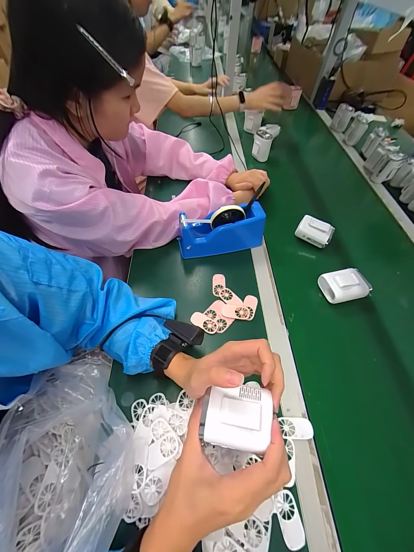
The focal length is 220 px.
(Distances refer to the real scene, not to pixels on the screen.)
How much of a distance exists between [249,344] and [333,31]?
50.13 inches

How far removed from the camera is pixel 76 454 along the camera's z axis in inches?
12.71

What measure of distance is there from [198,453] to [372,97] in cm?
160.4

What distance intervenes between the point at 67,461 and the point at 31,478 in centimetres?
5.6

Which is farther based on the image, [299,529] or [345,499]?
[345,499]

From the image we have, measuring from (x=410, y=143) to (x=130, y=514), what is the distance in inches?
57.68

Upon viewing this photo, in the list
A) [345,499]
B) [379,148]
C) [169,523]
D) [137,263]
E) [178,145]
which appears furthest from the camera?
[379,148]

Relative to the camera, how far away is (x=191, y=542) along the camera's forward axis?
229 millimetres

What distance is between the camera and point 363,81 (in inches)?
41.85

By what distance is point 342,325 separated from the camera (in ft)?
1.524

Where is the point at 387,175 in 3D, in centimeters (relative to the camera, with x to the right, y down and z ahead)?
(58.8, -32.7, 71.7)

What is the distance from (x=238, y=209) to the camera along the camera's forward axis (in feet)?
1.602

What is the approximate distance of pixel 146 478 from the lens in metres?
0.306

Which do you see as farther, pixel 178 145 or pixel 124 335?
pixel 178 145

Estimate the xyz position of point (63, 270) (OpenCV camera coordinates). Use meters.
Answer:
(-0.210, -0.007, 0.322)

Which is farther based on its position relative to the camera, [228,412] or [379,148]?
[379,148]

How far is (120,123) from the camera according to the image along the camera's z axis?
42.8cm

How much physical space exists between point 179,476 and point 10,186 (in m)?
0.528

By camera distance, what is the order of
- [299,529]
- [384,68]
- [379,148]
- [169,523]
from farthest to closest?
1. [384,68]
2. [379,148]
3. [299,529]
4. [169,523]

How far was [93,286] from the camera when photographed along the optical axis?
401 mm

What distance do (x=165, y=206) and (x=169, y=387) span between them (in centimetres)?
39.5

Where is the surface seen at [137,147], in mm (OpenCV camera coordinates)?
(-208, -384, 655)

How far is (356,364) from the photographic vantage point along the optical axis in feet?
1.427
